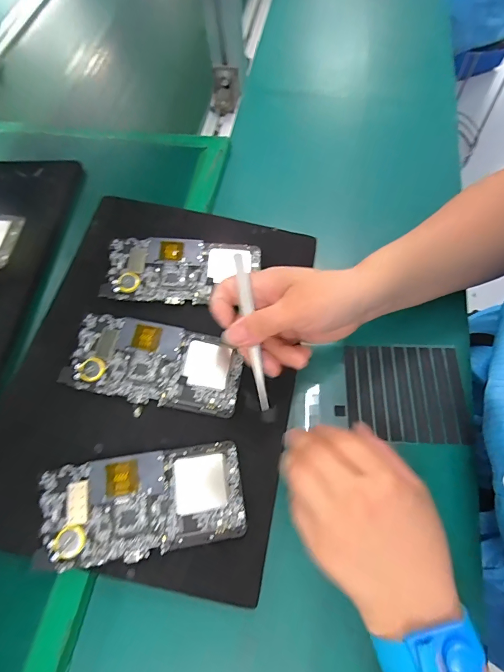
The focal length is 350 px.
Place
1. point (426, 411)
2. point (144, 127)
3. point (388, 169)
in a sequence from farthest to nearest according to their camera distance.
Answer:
point (144, 127), point (388, 169), point (426, 411)

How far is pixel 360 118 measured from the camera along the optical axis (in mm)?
498

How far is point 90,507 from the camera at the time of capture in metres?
0.27

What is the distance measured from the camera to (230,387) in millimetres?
321

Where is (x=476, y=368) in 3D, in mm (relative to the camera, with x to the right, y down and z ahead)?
(224, 32, 351)

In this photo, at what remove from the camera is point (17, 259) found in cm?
38.3

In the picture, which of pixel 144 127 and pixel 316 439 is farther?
pixel 144 127

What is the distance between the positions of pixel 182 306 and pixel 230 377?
88 millimetres

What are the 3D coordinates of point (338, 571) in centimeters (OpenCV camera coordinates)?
(5.3, 14.3, 21.5)

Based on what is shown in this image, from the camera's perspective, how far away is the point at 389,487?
213mm

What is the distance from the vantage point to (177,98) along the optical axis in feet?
5.47

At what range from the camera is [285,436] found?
289 millimetres

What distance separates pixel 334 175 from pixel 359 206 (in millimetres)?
68

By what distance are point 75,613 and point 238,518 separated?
5.88 inches

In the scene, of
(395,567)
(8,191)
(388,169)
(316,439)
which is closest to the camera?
(395,567)

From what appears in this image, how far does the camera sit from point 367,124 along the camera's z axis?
19.66 inches

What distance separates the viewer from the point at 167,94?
1660 millimetres

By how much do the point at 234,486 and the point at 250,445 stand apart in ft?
0.12

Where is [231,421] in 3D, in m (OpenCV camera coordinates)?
(-0.019, 0.076, 0.312)

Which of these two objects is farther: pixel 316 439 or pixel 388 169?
pixel 388 169

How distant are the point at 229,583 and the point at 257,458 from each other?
93mm

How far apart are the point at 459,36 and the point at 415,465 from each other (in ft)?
3.76

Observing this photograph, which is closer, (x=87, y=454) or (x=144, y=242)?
(x=87, y=454)
